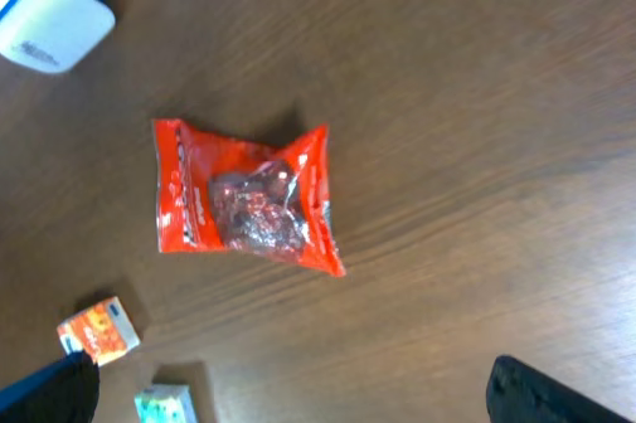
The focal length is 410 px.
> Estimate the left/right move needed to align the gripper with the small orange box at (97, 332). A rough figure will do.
left by 19 centimetres
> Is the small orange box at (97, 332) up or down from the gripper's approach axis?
down
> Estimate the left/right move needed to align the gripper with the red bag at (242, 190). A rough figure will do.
left by 4 centimetres
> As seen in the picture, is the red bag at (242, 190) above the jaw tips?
yes
